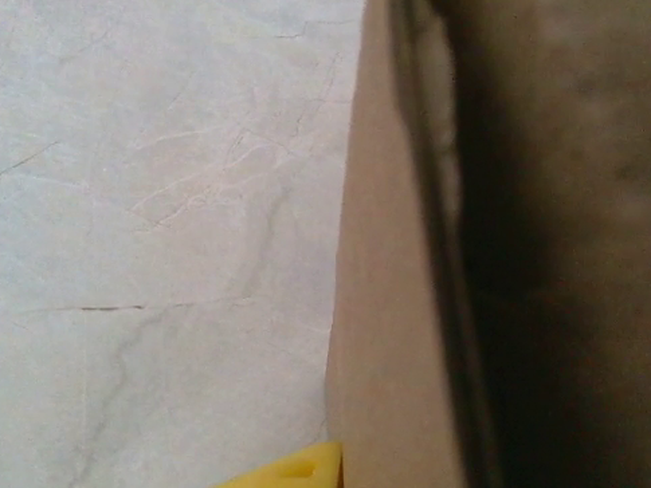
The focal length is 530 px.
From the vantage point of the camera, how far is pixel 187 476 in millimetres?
140

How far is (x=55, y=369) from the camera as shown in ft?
0.49

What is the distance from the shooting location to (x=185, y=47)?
0.660 feet

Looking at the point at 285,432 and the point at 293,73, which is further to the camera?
the point at 293,73

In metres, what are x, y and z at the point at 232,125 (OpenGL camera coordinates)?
(-0.032, 0.041, -0.188)

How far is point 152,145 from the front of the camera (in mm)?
182

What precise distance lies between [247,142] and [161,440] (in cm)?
9.9

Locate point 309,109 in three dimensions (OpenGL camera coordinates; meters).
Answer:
(-0.006, 0.048, -0.193)

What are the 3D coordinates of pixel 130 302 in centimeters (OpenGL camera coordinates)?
(-5.8, -1.7, -15.9)

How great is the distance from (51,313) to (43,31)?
4.27 inches

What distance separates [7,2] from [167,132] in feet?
0.27

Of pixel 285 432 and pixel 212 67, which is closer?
pixel 285 432

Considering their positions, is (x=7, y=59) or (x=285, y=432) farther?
(x=7, y=59)

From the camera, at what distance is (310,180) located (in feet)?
0.59

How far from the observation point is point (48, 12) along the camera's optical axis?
0.20m

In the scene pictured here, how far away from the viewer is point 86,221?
17.0 centimetres

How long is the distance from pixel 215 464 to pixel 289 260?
0.06 metres

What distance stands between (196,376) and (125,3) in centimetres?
14.6

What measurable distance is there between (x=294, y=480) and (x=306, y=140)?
0.13 meters

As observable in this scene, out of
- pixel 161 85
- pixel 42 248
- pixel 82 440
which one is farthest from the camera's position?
pixel 161 85

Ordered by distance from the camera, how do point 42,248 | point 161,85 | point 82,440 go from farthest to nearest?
point 161,85, point 42,248, point 82,440

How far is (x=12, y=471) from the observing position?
139 mm

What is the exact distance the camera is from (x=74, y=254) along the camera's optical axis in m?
0.17
